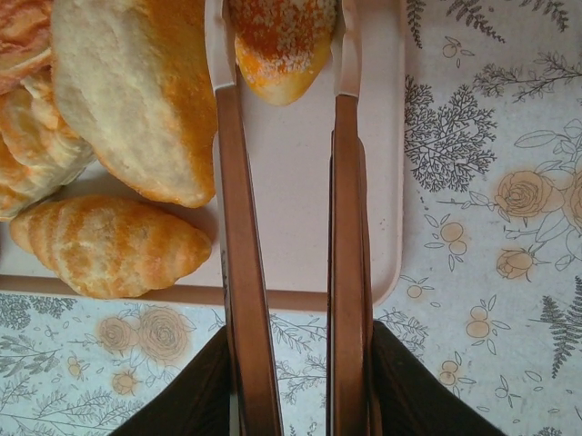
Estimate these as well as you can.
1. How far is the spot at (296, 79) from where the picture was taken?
In camera coordinates, the spot at (296, 79) has a depth of 14.4 cm.
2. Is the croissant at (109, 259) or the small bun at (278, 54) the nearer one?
Of the croissant at (109, 259) and the small bun at (278, 54), the shallower in depth is the small bun.
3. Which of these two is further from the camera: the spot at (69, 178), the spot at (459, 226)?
From the camera's viewpoint, the farther of the spot at (69, 178) and the spot at (459, 226) is the spot at (69, 178).
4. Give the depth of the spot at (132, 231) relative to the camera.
From the look of it, the spot at (132, 231) is 20.9 cm from the camera.
